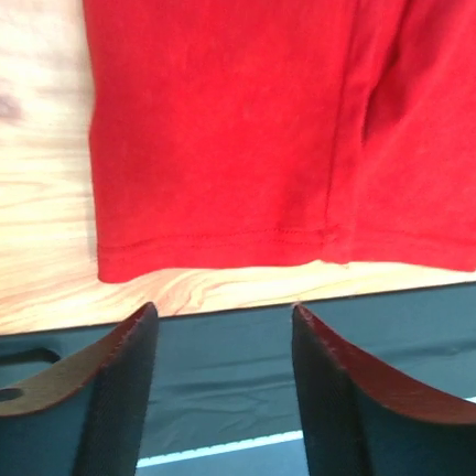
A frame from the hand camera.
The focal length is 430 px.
| fingers to the red cloth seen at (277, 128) forward along the gripper's pointing direction | 0.089 m. |
| sideways move to the red cloth | Right 0.023 m. |
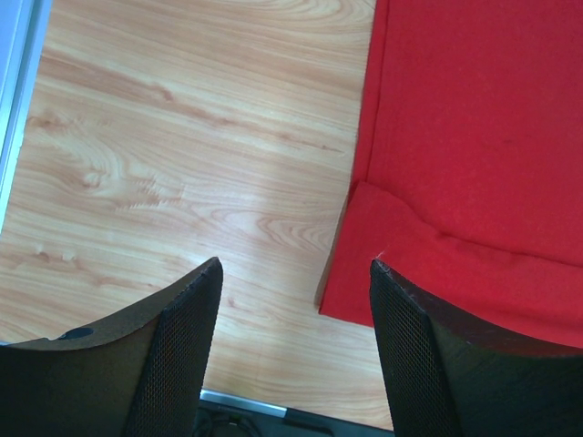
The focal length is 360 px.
| fingers to the red cloth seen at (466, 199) forward along the gripper's pointing direction | 0.154 m. |
| sideways move to the red cloth | Right 0.162 m. |
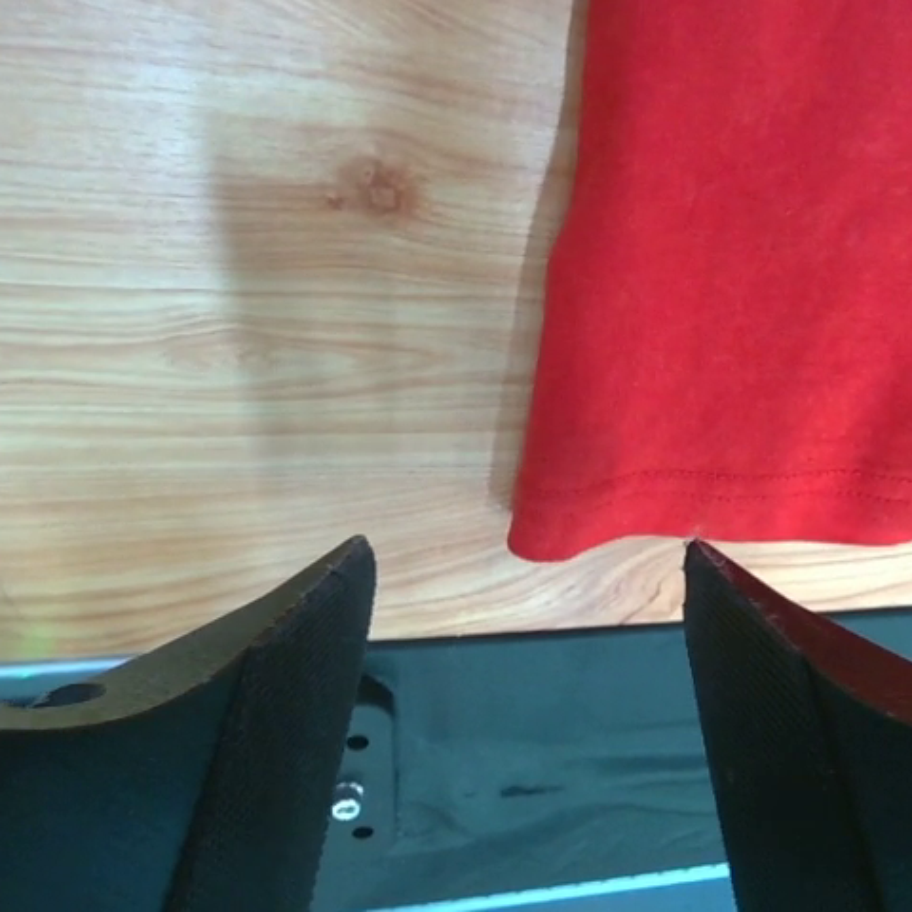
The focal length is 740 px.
| fingers to the red cloth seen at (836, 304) forward along the gripper's pointing direction | 0.053 m. |
| sideways move to the red cloth | Right 0.069 m. |
